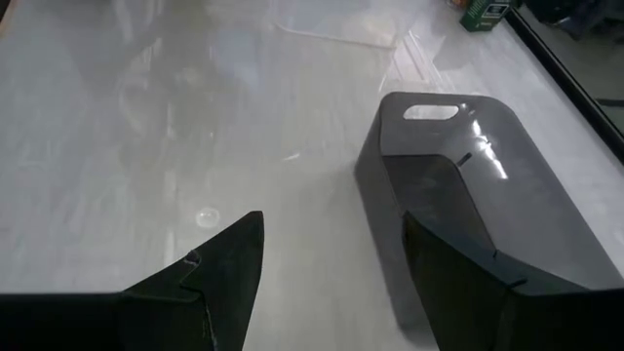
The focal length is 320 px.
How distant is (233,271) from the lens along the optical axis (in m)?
0.073

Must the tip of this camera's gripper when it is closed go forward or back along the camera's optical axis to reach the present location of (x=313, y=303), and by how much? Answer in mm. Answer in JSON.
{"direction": "forward", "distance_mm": 130}

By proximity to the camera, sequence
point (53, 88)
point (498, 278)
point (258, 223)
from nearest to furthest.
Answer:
point (498, 278) < point (258, 223) < point (53, 88)

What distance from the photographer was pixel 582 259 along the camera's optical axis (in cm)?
22.6

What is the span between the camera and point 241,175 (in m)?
0.283

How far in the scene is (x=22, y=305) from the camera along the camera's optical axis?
0.113 feet

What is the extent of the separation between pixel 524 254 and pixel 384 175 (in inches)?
5.80

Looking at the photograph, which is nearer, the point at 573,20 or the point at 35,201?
the point at 35,201

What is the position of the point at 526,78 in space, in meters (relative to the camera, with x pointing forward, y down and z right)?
(0.485, -0.150, 0.337)

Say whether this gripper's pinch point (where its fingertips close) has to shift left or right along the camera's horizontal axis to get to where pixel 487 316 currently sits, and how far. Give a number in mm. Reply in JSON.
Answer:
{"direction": "right", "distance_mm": 26}

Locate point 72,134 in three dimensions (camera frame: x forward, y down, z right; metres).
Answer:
(0.267, -0.035, -0.202)

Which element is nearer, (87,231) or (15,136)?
(87,231)

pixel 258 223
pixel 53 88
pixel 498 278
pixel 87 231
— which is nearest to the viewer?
pixel 498 278

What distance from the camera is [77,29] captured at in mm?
330

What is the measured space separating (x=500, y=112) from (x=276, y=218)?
22.4cm

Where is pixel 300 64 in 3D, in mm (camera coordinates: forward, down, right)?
(380, -133, -10)

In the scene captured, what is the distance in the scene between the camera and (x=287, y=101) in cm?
34.3

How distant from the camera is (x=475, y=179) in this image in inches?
12.62

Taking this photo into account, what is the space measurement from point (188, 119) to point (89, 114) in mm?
84

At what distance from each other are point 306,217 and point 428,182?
13.7 cm

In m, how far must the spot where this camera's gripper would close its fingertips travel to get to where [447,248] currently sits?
0.039

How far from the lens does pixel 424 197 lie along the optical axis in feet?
1.031

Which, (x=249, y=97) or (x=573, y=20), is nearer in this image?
(x=249, y=97)

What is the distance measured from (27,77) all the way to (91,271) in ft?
0.660

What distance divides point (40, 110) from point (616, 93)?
3359 millimetres

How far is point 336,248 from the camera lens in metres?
0.268

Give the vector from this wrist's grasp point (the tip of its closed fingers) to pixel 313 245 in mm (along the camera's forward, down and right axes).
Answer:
(155, 40, -7)
